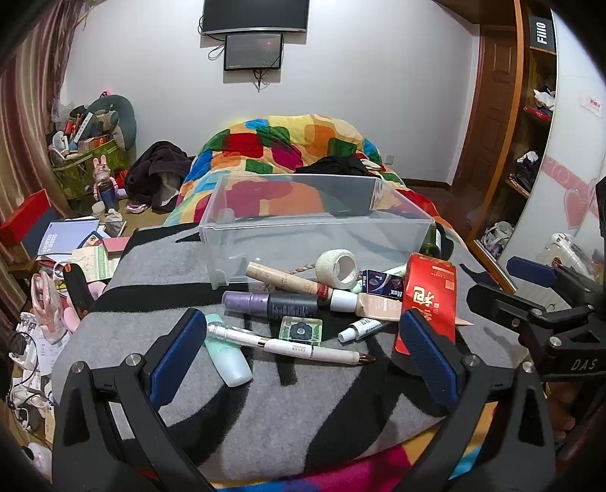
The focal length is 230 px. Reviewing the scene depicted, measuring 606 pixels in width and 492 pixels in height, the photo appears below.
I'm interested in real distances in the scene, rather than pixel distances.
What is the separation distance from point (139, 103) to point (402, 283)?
1.999m

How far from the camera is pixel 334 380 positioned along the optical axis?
155 millimetres

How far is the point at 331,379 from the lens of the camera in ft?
0.511

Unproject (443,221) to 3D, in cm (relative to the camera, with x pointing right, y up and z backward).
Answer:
(45.4, 7.3, -65.4)

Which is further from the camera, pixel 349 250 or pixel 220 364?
pixel 349 250

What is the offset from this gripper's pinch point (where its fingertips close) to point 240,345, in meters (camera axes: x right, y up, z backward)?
(-0.050, -0.046, -0.038)

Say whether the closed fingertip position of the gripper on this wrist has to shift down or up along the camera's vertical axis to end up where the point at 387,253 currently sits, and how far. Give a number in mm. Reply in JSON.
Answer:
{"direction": "up", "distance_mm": 24}

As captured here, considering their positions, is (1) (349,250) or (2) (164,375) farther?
(1) (349,250)

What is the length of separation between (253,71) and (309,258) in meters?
1.679

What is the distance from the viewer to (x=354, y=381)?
15.4cm

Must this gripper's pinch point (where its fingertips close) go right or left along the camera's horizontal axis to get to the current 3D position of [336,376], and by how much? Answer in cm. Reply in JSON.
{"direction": "right", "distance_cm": 2.6}

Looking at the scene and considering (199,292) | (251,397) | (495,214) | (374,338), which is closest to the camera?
(251,397)

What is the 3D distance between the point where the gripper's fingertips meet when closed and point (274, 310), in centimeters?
7.2

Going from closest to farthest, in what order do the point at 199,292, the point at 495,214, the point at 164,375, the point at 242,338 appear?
1. the point at 164,375
2. the point at 242,338
3. the point at 199,292
4. the point at 495,214

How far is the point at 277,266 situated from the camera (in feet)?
0.777

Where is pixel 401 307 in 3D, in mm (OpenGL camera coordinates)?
(92, -59, -200)

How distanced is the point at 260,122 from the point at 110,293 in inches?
35.21

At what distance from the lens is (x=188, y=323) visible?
3.43 inches

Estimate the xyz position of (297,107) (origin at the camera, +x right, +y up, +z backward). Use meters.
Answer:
(-0.042, 1.038, -1.553)

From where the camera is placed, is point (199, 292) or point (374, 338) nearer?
point (374, 338)

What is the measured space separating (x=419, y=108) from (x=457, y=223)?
3.565 feet

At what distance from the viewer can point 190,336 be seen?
85mm

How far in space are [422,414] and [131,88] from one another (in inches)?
84.47

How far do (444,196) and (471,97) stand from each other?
114.7cm

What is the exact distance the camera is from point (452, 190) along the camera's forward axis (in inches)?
83.81

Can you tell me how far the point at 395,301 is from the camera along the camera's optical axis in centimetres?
21.2

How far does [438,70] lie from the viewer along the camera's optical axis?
1.405 meters
